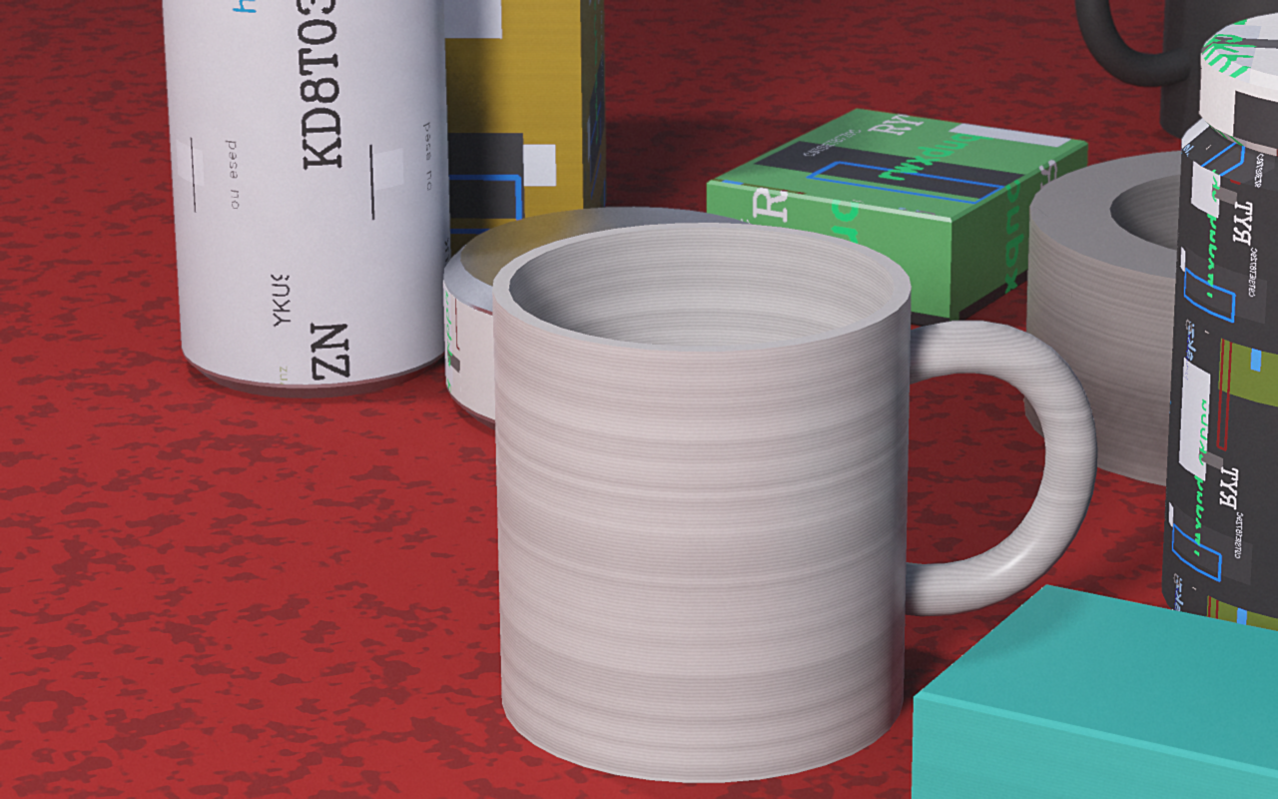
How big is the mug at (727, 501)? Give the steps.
Physical size ≈ 11.2 cm
Edges: (497, 507), (1092, 493)
Size in the image = sqrt((1092 - 497)^2 + (507 - 493)^2) = 595 px
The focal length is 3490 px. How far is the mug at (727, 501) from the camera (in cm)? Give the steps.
Distance = focal length * physical size / size in the image = 3490 * 11.2 / 595 = 65.7 cm
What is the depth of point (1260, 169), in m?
0.644
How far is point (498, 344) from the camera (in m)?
0.634
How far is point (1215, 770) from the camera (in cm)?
56.6
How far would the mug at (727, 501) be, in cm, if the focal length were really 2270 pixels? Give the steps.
Distance = focal length * physical size / size in the image = 2270 * 11.2 / 595 = 42.7 cm
